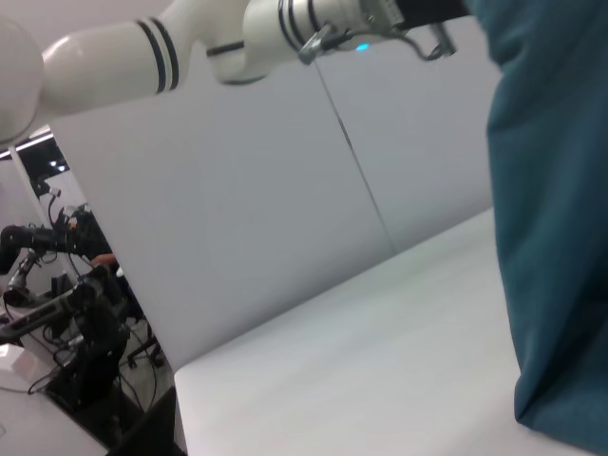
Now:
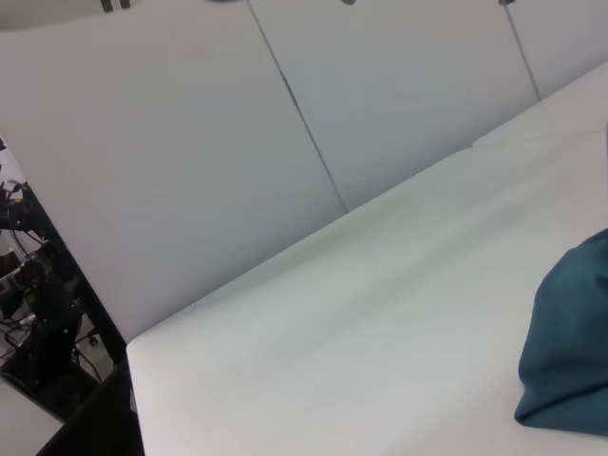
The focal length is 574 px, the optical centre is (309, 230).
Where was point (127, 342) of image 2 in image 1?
[175, 369]
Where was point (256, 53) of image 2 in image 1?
[315, 96]
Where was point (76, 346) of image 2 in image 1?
[119, 369]
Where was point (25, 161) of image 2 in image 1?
[92, 190]
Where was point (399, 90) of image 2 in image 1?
[453, 136]
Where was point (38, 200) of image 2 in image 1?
[99, 227]
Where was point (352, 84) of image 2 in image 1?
[407, 128]
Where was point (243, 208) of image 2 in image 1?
[293, 244]
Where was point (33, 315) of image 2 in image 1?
[81, 337]
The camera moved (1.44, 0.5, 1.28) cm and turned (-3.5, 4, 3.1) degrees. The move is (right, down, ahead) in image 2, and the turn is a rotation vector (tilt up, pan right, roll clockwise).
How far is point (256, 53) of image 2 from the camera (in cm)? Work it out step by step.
Match in image 1: (315, 96)
Lens distortion: small
Corrected for the turn = (315, 96) rotated by (3.5, -4, -3.1) degrees = (266, 59)
Disparity in x = 266 - 256 = 10 px
Pixels from centre = 266 - 309 = -43 px
Depth = (focal length * move right - pixels from centre * move ahead) / disparity = (574 * 1.44 - (-43) * 1.28) / 10 = (826.56 - (-55.04)) / 10 = 881.6 / 10 = 88.2 cm
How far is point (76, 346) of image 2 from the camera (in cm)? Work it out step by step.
Match in image 1: (119, 369)
Lens distortion: small
Corrected for the turn = (119, 369) rotated by (3.5, -4, -3.1) degrees = (83, 347)
Disparity in x = 83 - 76 = 7 px, too small to triangulate
Depth ~ 161.9 cm
